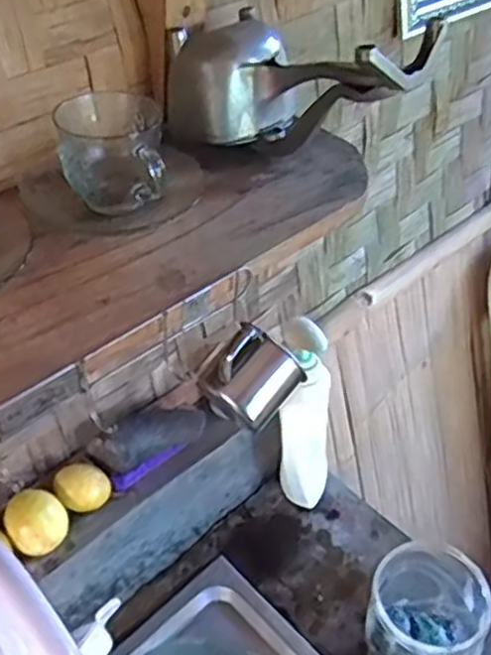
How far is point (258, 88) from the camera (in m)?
0.543
